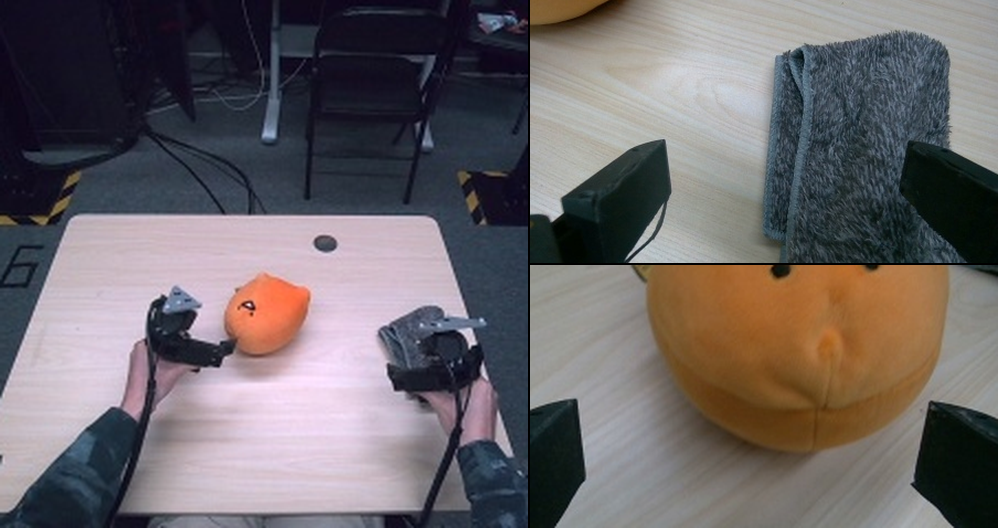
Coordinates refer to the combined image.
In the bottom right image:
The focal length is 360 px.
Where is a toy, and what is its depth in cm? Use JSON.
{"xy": [796, 321], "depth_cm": 11.4}
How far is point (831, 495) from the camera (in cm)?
16.9
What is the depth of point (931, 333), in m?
0.125
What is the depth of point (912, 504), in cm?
17.1
